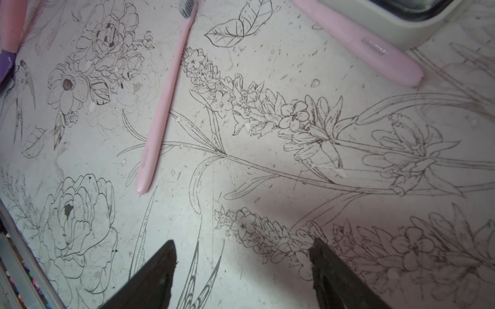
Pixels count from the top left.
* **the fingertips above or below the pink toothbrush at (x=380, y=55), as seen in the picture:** below
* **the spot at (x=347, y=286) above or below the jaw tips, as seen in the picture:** below
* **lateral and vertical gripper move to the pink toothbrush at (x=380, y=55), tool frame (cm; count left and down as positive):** [-9, -9]
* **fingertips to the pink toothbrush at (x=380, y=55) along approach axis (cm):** 7
